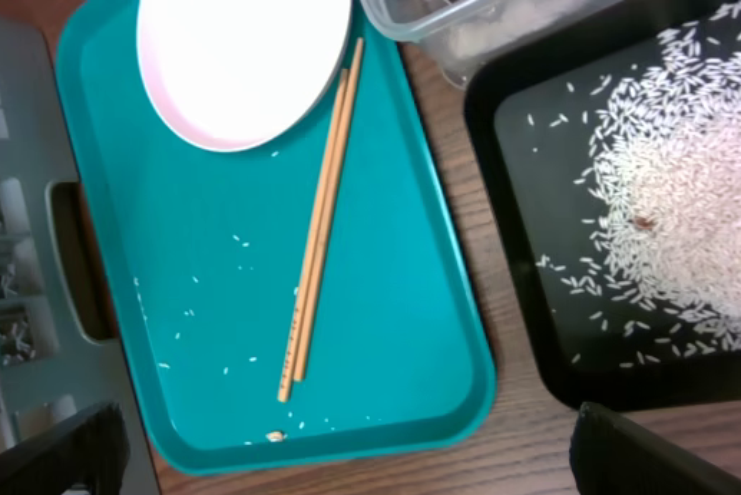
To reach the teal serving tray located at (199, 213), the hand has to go left.
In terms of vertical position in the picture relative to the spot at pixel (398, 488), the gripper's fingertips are further up.
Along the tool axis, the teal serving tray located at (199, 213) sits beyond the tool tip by 0.28m.
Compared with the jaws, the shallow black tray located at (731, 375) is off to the right.
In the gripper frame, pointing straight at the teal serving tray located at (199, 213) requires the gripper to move down.
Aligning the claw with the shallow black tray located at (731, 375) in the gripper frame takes 0.19m to the right and 0.08m down.
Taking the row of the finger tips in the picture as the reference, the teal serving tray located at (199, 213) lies above it.
